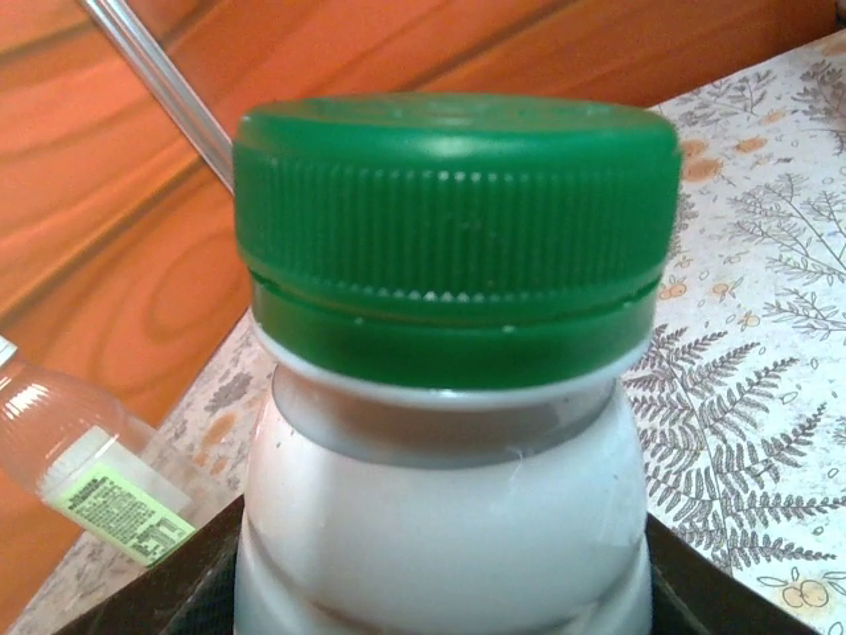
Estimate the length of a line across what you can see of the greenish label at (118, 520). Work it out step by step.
Actual size ≈ 3.3 cm
Opposite edges: (105, 539), (141, 489)
Size in the image = √((141 − 105)² + (539 − 489)²) = 62 px
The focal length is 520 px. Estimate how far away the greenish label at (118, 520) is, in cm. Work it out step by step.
Distance = focal length × actual size / size in the image = 520 × 3.3 / 62 = 27.7 cm
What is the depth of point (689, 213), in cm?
36.7
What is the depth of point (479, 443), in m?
0.05
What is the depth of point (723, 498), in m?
0.21
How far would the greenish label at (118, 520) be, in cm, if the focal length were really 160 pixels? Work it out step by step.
Distance = focal length × actual size / size in the image = 160 × 3.3 / 62 = 8.5 cm
